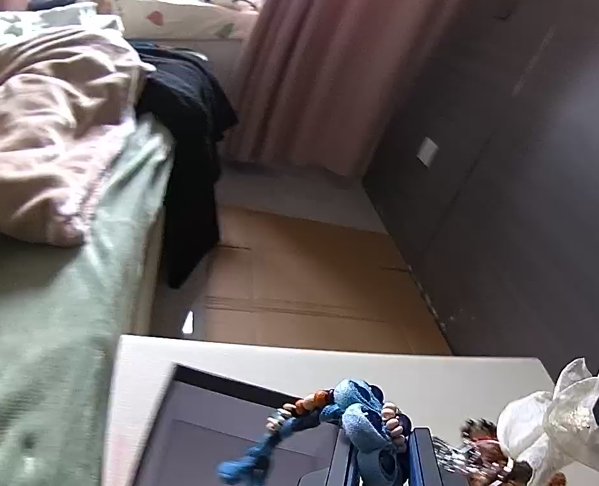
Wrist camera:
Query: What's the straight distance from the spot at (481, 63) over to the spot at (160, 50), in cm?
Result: 101.0 cm
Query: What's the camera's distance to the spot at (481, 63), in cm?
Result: 115.0 cm
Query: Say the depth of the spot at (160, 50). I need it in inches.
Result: 41.8 in
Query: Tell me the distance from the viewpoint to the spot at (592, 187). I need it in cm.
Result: 69.2 cm
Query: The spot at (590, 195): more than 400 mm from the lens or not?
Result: yes
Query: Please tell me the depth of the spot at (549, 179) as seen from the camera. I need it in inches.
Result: 32.3 in
